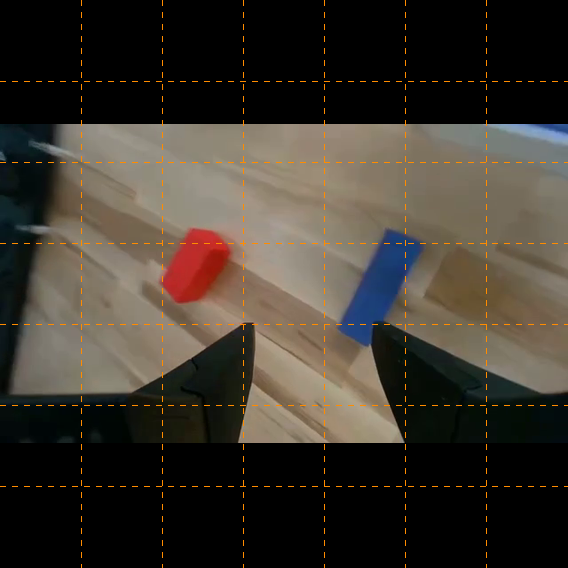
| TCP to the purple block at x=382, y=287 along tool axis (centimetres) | 8 |
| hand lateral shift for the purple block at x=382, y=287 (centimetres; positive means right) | 5 |
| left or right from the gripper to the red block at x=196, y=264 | left |
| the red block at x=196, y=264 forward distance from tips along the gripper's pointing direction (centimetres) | 13 |
